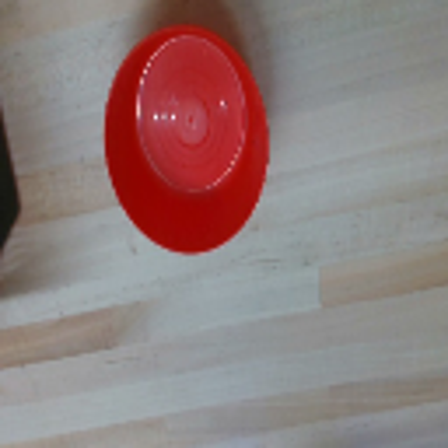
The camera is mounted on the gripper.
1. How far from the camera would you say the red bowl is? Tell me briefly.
It's 13.5 inches away.
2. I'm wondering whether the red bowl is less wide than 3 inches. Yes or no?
no
